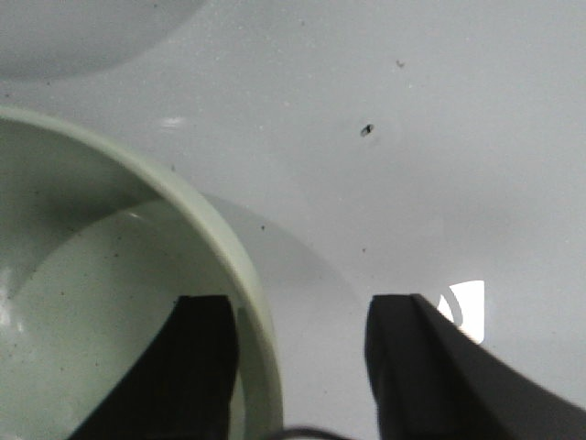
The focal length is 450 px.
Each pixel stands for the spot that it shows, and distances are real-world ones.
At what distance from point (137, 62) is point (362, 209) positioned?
0.095 m

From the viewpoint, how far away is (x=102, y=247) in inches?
6.49

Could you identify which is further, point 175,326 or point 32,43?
point 32,43

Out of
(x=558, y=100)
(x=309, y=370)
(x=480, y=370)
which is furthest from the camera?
(x=309, y=370)

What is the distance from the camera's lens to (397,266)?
6.34 inches

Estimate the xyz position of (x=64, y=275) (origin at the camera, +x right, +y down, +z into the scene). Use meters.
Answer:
(-0.084, 0.024, 0.168)

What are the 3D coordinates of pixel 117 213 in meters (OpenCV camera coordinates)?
(-0.061, 0.001, 0.161)

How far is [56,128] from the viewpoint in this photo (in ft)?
0.504

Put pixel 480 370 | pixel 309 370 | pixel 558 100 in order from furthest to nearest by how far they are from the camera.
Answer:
1. pixel 309 370
2. pixel 558 100
3. pixel 480 370

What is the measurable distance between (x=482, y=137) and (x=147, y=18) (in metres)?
0.122

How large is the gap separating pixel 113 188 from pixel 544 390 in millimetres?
136

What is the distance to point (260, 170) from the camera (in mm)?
161

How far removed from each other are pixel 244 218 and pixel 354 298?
0.163 ft

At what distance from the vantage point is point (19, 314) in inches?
6.81

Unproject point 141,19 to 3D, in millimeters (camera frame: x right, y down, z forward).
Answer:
(-52, -66, 158)

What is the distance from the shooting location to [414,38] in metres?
0.149

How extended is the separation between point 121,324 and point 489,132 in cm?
14.7

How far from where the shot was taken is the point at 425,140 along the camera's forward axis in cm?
15.4

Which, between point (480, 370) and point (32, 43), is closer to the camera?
point (480, 370)

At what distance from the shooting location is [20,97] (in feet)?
0.549

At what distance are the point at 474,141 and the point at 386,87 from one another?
0.034 metres

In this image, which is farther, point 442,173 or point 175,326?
point 442,173

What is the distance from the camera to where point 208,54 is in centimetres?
15.8
